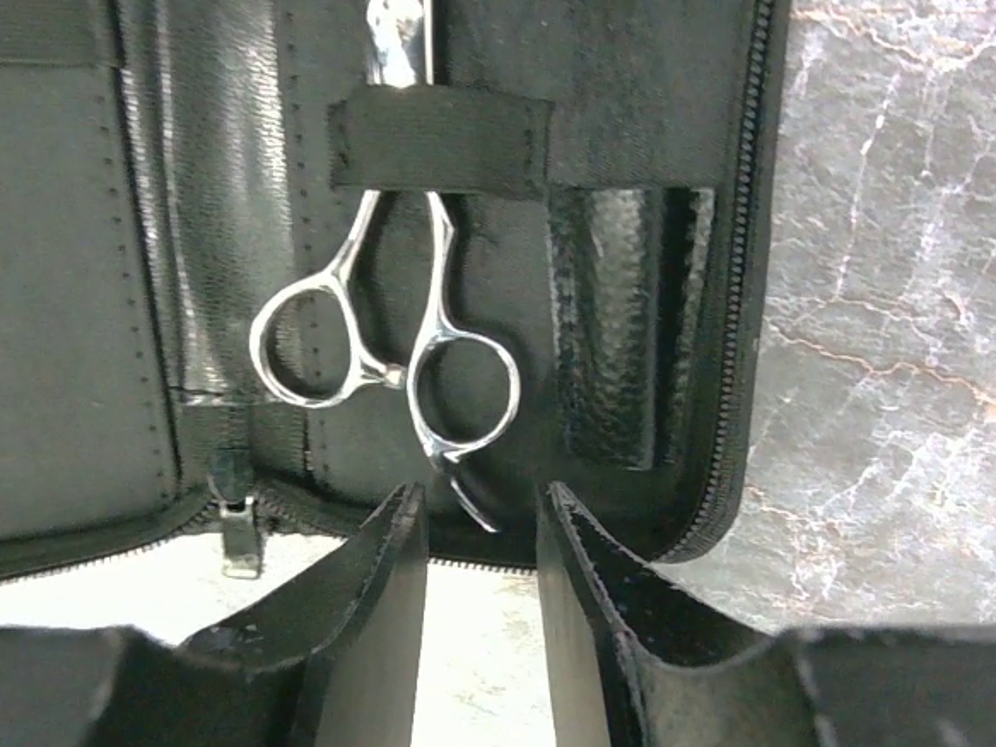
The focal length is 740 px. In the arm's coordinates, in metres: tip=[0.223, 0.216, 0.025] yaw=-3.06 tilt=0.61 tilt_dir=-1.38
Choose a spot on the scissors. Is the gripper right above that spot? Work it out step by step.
Scissors: pixel (393, 38)
Where the gripper would land: (489, 469)
Gap right in the image ≈ -0.016 m
Gap up in the image ≈ 0.087 m
Image right, in the arm's axes = (cos(yaw), sin(yaw)) = (cos(-3.06), sin(-3.06)) = (-0.997, -0.082)
Image up, in the arm's axes = (-sin(yaw), cos(yaw)) = (0.082, -0.997)
Move = gap right · image right + gap up · image up = -0.016 · (-0.997, -0.082) + 0.087 · (0.082, -0.997) = (0.023, -0.085) m
New position = tip + move = (0.223, 0.216) + (0.023, -0.085) = (0.246, 0.131) m
Distance to move = √(0.023² + (-0.085)²) = 0.088 m
Lined up (within 0.02 m)? 0.088 ≥ 0.02, so no
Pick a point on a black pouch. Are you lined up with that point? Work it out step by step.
Black pouch: pixel (72, 170)
Where the gripper would land: (489, 469)
Gap right in the image ≈ -0.079 m
Gap up in the image ≈ 0.065 m
Image right, in the arm's axes = (cos(yaw), sin(yaw)) = (cos(-3.06), sin(-3.06)) = (-0.997, -0.082)
Image up, in the arm's axes = (-sin(yaw), cos(yaw)) = (0.082, -0.997)
Move = gap right · image right + gap up · image up = -0.079 · (-0.997, -0.082) + 0.065 · (0.082, -0.997) = (0.084, -0.058) m
New position = tip + move = (0.223, 0.216) + (0.084, -0.058) = (0.307, 0.158) m
Distance to move = √(0.084² + (-0.058)²) = 0.102 m
Lined up (within 0.02 m)? 0.102 ≥ 0.02, so no
